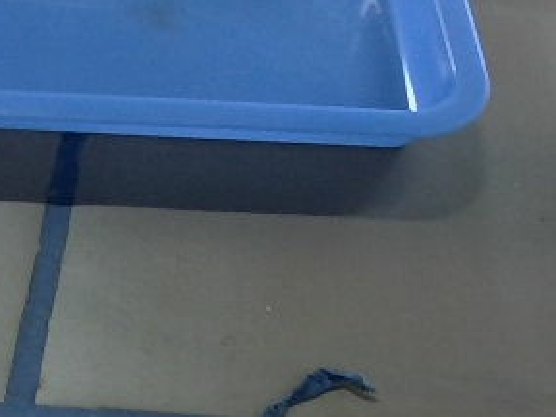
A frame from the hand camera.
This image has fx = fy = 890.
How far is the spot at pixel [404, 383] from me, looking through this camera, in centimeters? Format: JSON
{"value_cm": 32.3}
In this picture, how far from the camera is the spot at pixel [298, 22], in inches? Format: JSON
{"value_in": 18.0}
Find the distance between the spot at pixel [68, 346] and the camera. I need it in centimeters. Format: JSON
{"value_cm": 31.8}
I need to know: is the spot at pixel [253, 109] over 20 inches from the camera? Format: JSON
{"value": false}
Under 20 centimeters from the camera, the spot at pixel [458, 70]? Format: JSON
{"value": false}
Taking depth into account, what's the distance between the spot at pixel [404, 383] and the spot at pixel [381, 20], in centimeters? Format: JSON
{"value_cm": 21.2}
